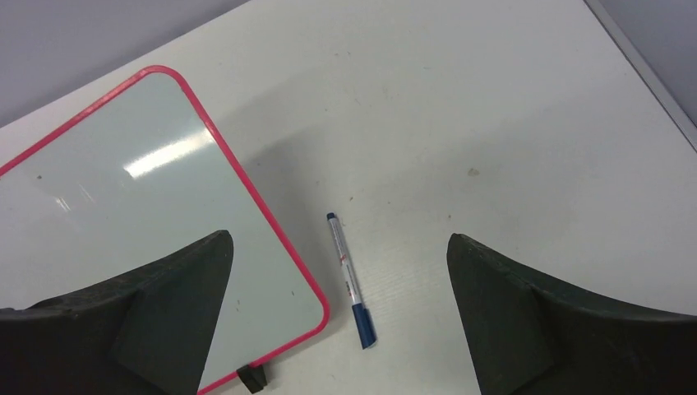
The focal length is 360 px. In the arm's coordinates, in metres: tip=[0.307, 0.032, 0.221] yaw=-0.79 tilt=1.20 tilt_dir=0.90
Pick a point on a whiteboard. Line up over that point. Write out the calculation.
Whiteboard: at (129, 183)
Spot straight below the gripper: (408, 280)
Offset right in the image ≈ -0.223 m
Offset up in the image ≈ 0.079 m
Image right, in the arm's axes = (cos(yaw), sin(yaw)) = (cos(-0.79), sin(-0.79)) = (0.704, -0.710)
Image up, in the arm's axes = (-sin(yaw), cos(yaw)) = (0.710, 0.704)
Move = offset right × image right + offset up × image up = -0.223 × (0.704, -0.710) + 0.079 × (0.710, 0.704) = (-0.101, 0.214) m
Target = tip + move = (0.307, 0.032) + (-0.101, 0.214) = (0.206, 0.246) m
Length of the move = √((-0.101)² + 0.214²) = 0.237 m
Lined up already (within 0.02 m)? 0.237 ≥ 0.02, so no
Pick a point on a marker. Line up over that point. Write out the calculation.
Marker: at (366, 332)
Spot straight below the gripper: (408, 280)
Offset right in the image ≈ -0.041 m
Offset up in the image ≈ -0.048 m
Image right, in the arm's axes = (cos(yaw), sin(yaw)) = (cos(-0.79), sin(-0.79)) = (0.704, -0.710)
Image up, in the arm's axes = (-sin(yaw), cos(yaw)) = (0.710, 0.704)
Move = offset right × image right + offset up × image up = -0.041 × (0.704, -0.710) + (-0.048) × (0.710, 0.704) = (-0.063, -0.005) m
Target = tip + move = (0.307, 0.032) + (-0.063, -0.005) = (0.244, 0.027) m
Length of the move = √((-0.063)² + (-0.005)²) = 0.063 m
Lined up already (within 0.02 m)? 0.063 ≥ 0.02, so no
